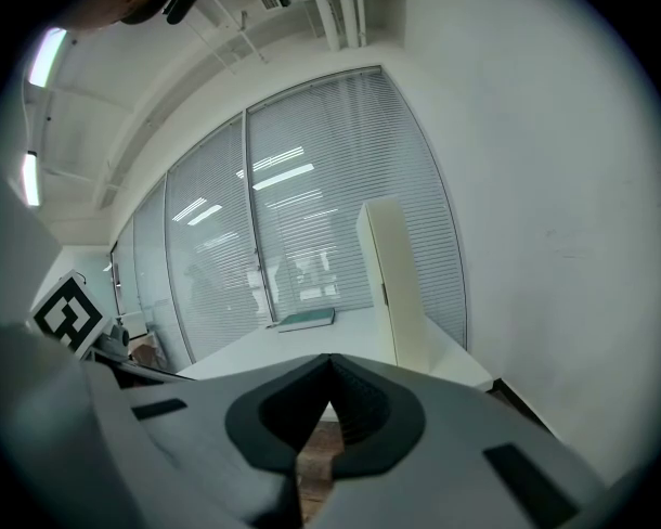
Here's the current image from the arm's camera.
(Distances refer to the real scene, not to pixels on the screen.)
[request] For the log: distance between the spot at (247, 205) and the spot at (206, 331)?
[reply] 108.8 centimeters
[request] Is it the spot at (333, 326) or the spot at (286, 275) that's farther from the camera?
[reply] the spot at (286, 275)
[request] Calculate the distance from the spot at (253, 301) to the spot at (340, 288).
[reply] 57.4 centimeters
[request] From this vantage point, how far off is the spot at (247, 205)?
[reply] 94.9 centimeters
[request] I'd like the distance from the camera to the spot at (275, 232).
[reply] 93.5 centimeters
